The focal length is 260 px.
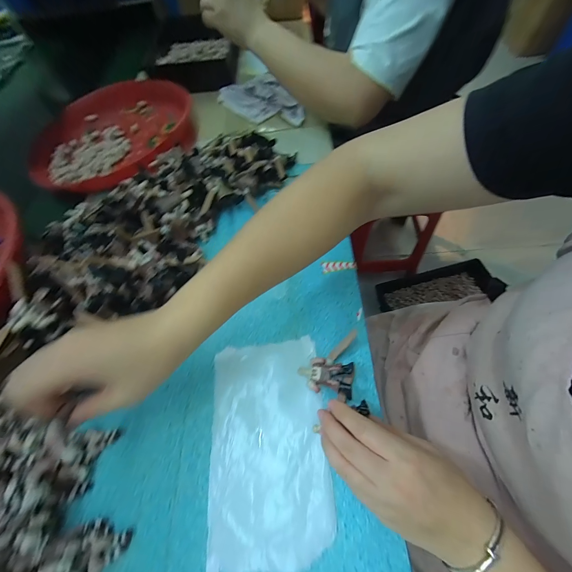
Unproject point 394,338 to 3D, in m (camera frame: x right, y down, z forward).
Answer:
(0.180, 0.087, 0.432)

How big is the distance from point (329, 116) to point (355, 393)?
0.44 meters

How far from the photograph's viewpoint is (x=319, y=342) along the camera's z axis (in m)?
0.31

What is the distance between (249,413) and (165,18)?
0.94 meters

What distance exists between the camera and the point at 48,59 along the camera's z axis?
0.78m

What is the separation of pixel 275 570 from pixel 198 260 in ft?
1.03

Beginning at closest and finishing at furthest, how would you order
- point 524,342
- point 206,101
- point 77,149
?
point 524,342, point 77,149, point 206,101

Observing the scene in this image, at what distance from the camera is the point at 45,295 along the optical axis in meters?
0.28

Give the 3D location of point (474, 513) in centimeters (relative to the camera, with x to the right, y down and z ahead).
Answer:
(14.0, 16.9, 19.3)

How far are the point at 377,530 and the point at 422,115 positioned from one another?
1.194 feet

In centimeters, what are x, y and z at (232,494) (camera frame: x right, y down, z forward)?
(-5.2, 20.2, 25.1)

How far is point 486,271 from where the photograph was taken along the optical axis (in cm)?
107.0

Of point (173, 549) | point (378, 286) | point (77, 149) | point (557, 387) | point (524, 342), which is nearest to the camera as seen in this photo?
point (557, 387)

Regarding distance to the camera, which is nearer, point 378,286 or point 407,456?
point 407,456

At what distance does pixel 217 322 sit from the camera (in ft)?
0.74

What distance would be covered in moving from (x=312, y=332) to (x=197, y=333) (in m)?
0.15

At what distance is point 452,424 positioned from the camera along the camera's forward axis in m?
0.32

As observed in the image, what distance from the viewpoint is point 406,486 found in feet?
0.65

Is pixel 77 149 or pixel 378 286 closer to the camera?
pixel 77 149

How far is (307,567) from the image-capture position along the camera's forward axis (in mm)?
223

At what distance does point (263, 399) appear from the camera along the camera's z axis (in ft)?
0.95

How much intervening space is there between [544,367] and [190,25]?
911mm

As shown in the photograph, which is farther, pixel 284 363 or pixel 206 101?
pixel 206 101
